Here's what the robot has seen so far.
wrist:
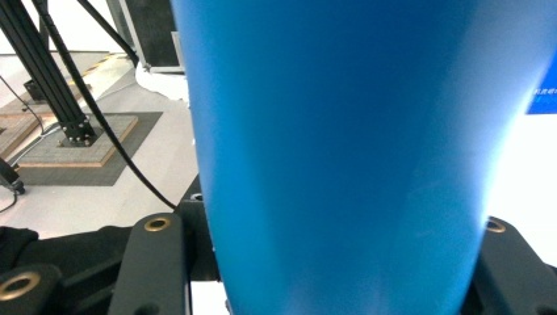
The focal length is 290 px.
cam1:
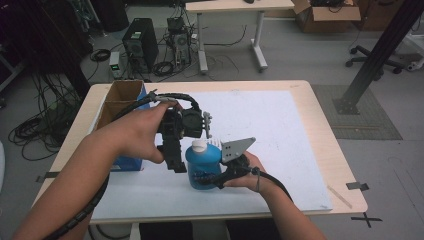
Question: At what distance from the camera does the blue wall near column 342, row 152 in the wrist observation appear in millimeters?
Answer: Around 42 millimeters

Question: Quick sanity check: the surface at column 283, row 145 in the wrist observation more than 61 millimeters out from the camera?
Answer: Nope

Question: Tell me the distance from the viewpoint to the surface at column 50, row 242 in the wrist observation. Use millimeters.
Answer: Around 330 millimeters

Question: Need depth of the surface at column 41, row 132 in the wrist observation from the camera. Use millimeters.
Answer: Around 1522 millimeters

